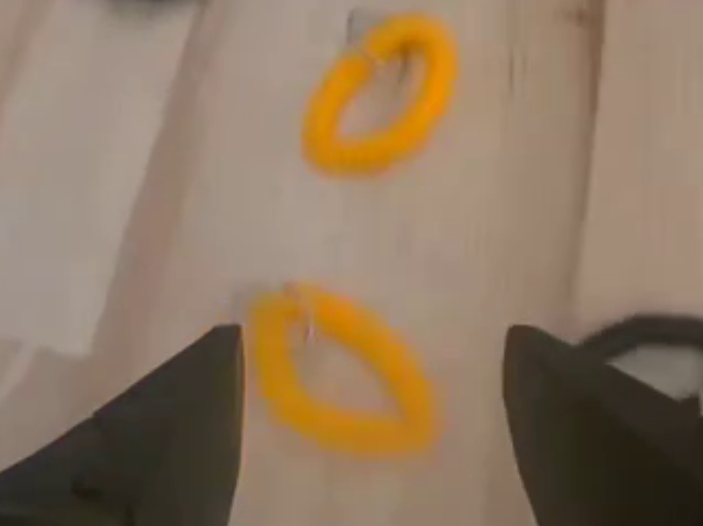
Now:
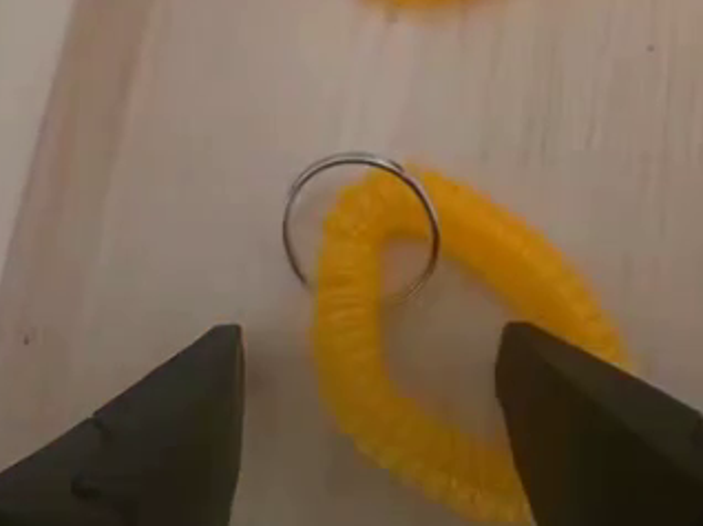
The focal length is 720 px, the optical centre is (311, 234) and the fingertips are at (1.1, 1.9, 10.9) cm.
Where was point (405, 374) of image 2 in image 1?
[318, 387]
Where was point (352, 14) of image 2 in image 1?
[306, 173]
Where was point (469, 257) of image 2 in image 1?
[333, 331]
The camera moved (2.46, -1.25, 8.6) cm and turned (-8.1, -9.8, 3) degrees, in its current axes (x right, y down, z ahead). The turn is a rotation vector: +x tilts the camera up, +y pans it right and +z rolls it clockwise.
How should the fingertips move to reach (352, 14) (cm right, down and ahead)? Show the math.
Match in image 1: (306, 173)
Lens distortion: small
Corrected for the turn = (306, 173) rotated by (8.1, 9.8, -3) degrees = (426, 64)
Parallax in x = 426 - 352 = 74 px
Pixels from centre = 426 - 311 = 115 px
Depth = (focal length · move right - pixels from centre · move ahead) / parallax = (720 · 2.46 - 115 · 8.6) / 74 = (1771.2 - 989) / 74 = 782.2 / 74 = 10.6 cm
Right of the camera = (x - centre x) · depth / focal length = (352 - 311) · 10.6 / 720 = 0.6 cm
Down from the camera = (y - centre y) · depth / focal length = (14 - 234) · 10.6 / 720 = -3.2 cm
From the fingertips = (right, down, depth) - fingertips = (0.6, -3.2, 10.6) - (1.1, 1.9, 10.9) = (-0.5, -5.1, -0.3) cm
Would closing now pinch that exact spot? no
